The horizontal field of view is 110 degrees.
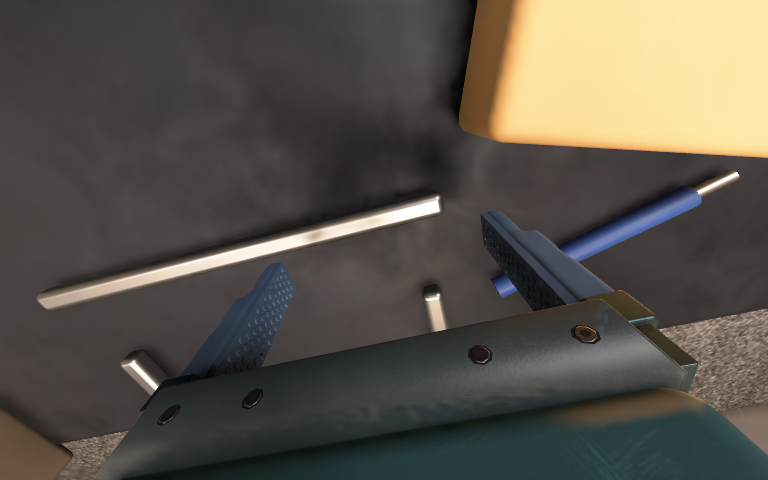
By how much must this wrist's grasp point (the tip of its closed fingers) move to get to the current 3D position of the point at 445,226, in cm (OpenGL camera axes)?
(4.4, 1.7, -4.0)

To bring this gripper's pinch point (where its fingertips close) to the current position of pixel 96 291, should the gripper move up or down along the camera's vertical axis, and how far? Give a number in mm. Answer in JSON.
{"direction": "down", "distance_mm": 29}

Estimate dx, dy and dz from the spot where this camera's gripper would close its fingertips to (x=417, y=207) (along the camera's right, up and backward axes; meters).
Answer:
(0.022, 0.028, -0.017)

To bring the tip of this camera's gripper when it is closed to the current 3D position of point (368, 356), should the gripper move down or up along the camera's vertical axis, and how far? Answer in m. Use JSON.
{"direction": "down", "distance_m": 0.019}

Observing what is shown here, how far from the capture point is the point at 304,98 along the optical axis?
15.5cm

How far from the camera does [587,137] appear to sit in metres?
0.11

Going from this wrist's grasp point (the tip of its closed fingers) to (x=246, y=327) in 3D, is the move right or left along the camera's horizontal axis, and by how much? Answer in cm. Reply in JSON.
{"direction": "left", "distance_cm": 5.5}

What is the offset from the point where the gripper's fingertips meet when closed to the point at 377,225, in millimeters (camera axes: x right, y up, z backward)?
(-3, 17, -21)

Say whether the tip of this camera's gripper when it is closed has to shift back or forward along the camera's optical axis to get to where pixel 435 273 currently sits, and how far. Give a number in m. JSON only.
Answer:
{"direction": "forward", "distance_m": 0.057}

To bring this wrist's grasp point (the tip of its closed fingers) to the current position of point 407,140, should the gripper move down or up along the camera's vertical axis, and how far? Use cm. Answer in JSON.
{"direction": "up", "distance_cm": 6.9}

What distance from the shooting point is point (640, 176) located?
0.18 m

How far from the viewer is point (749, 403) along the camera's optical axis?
139.9 cm

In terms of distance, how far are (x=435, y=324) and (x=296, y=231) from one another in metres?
0.13

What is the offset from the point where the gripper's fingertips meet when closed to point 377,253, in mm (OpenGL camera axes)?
(-4, -2, -48)

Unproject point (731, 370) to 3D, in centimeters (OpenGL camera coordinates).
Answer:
(164.2, -61.7, -128.0)

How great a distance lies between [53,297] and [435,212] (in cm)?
27.6

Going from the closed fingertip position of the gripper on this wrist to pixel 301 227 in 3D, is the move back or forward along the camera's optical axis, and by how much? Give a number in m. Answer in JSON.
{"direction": "forward", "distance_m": 0.024}

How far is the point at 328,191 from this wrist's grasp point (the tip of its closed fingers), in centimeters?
6.0

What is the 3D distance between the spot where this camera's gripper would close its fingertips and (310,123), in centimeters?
8.8
